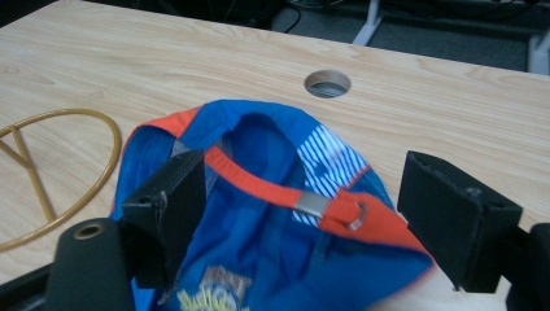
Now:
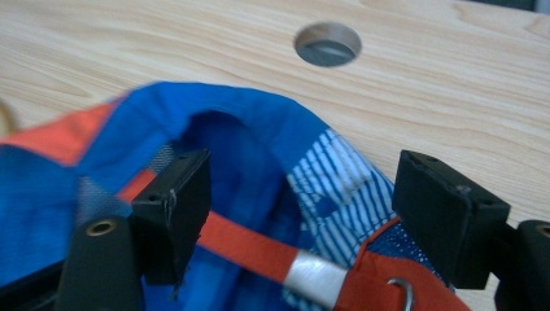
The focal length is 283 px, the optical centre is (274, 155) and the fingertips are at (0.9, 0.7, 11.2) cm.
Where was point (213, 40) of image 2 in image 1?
[248, 81]
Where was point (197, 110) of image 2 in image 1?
[246, 112]
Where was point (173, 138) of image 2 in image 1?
[229, 129]
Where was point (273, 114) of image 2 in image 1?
[289, 116]
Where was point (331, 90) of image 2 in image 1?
[329, 112]
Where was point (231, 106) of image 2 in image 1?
[265, 111]
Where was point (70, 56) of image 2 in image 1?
[152, 90]
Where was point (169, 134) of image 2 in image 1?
[227, 126]
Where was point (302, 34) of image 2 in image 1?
[311, 77]
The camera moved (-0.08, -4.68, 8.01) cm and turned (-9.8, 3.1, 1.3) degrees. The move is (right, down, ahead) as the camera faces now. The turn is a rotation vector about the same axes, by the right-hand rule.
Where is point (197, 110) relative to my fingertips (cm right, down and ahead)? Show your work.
Same point in image 1: (246, 112)
Lens distortion: small
With the camera's turn undone = (246, 112) rotated by (9.8, -3.1, -1.3) degrees = (227, 61)
Disparity in y = 61 - 110 = -49 px
Pixels from centre = 61 - 155 = -94 px
Depth = (focal length * move down - pixels from centre * move ahead) / disparity = (283 * (-4.68) - (-94) * 8.01) / (-49) = (-1324.44 - (-752.94)) / (-49) = -571.5 / (-49) = 11.7 cm
Right of the camera = (x - centre x) * depth / focal length = (197 - 274) * 11.7 / 283 = -3.2 cm
Down from the camera = (y - centre y) * depth / focal length = (110 - 155) * 11.7 / 283 = -1.9 cm
Offset = (right, down, depth) - fingertips = (-3.2, -1.9, 11.7) - (0.9, 0.7, 11.2) = (-4.1, -2.6, 0.5) cm
Between the fingers? no
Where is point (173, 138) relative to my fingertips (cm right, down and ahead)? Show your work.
Same point in image 1: (229, 129)
Lens distortion: small
With the camera's turn undone = (229, 129) rotated by (9.8, -3.1, -1.3) degrees = (210, 80)
Disparity in y = 80 - 138 = -58 px
Pixels from centre = 80 - 155 = -75 px
Depth = (focal length * move down - pixels from centre * move ahead) / disparity = (283 * (-4.68) - (-75) * 8.01) / (-58) = (-1324.44 - (-600.75)) / (-58) = -723.69 / (-58) = 12.5 cm
Right of the camera = (x - centre x) * depth / focal length = (173 - 274) * 12.5 / 283 = -4.5 cm
Down from the camera = (y - centre y) * depth / focal length = (138 - 155) * 12.5 / 283 = -0.8 cm
Offset = (right, down, depth) - fingertips = (-4.5, -0.8, 12.5) - (0.9, 0.7, 11.2) = (-5.4, -1.5, 1.3) cm
Between the fingers? no
